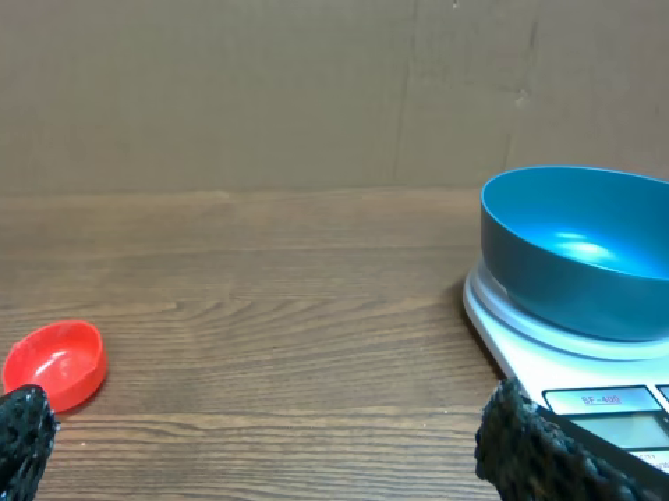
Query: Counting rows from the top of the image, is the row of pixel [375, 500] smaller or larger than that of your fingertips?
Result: larger
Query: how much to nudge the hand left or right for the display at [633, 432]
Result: 20.1cm right
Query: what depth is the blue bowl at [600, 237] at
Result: 37.4cm
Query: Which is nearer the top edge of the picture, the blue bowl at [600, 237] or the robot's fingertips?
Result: the blue bowl at [600, 237]
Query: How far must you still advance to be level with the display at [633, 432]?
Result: 11.1cm
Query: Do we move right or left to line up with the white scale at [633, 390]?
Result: right
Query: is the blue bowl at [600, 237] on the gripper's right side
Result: yes
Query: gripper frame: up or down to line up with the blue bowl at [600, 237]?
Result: down
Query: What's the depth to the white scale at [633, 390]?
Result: 27.3cm
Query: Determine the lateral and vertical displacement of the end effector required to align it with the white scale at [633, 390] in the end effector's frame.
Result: 21.9cm right, then 12.4cm down
